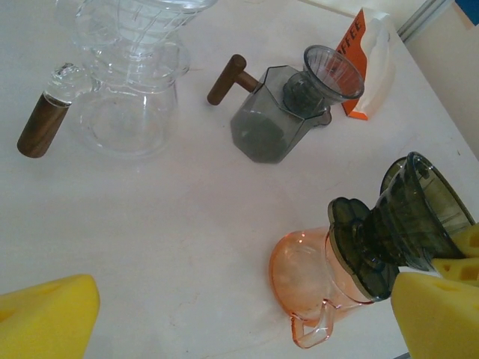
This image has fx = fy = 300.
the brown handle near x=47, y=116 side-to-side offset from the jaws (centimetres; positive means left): 15.6
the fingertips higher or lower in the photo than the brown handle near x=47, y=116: lower
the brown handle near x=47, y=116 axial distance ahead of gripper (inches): 6.3
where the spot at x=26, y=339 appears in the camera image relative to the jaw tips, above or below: below
